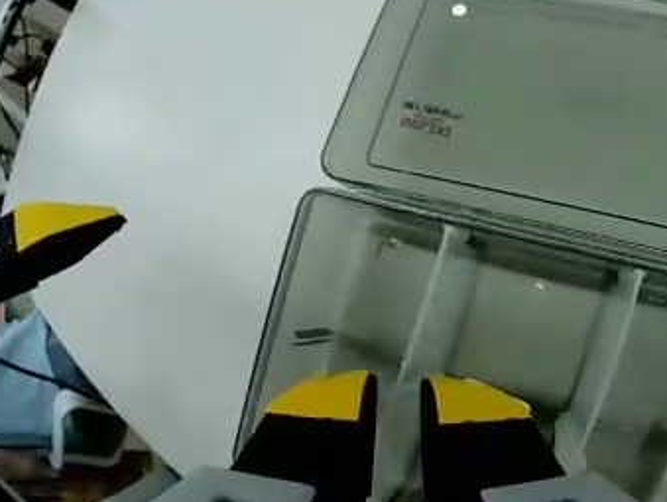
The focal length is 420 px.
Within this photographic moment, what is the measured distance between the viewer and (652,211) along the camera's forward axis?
99 mm

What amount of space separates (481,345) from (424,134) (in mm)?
81

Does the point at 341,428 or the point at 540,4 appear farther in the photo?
the point at 540,4

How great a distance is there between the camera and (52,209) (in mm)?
134

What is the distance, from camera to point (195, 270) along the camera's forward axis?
0.233 meters

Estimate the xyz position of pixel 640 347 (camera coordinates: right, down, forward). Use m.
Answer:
(0.106, 0.039, 0.116)

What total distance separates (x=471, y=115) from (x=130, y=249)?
9.56 inches

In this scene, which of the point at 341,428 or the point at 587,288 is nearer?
the point at 341,428

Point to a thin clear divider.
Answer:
[427, 278]

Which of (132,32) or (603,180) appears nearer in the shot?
(603,180)

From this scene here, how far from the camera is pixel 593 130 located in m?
0.112

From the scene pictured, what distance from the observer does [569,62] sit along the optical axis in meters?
0.119

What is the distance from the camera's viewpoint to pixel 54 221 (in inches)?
5.20

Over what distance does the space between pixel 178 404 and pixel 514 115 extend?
0.237 meters

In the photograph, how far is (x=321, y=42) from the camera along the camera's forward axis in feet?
0.677

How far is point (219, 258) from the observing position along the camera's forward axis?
8.78 inches

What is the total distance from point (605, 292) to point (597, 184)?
4.3 cm

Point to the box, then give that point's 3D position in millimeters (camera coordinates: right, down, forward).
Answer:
(307, 300), at (-10, 18, 154)

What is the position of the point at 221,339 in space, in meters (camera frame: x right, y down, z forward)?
(-0.061, 0.049, 0.217)
